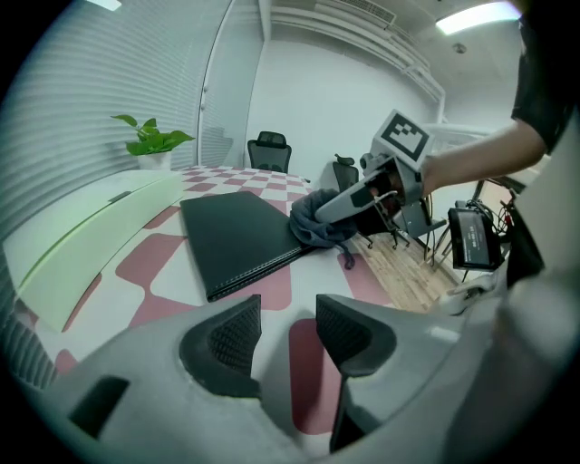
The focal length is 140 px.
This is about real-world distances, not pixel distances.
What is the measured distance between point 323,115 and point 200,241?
7.762 feet

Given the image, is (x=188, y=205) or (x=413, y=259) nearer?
(x=188, y=205)

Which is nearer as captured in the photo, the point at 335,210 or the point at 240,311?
the point at 240,311

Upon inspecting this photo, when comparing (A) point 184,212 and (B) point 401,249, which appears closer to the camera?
(A) point 184,212

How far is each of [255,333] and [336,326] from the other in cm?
6.5

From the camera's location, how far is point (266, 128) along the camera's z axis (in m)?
1.644

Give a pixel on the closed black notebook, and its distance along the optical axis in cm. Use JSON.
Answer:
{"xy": [241, 236], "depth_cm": 16.5}

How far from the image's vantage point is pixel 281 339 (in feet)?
0.284

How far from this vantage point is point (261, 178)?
52.6 cm

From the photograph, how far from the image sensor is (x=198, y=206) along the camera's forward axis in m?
0.214

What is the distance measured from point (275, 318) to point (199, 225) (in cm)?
15.4

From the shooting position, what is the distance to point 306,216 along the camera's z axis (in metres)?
0.185

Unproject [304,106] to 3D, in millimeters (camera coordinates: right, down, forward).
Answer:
(209, -1769, 1564)

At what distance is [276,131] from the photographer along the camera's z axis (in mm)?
1691

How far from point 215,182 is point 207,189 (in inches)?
3.13

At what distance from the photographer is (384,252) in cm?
172.1

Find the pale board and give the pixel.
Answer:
[91, 226]

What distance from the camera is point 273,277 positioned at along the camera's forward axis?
13.7cm

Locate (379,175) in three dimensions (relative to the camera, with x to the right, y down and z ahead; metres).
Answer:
(0.109, -0.066, 0.142)
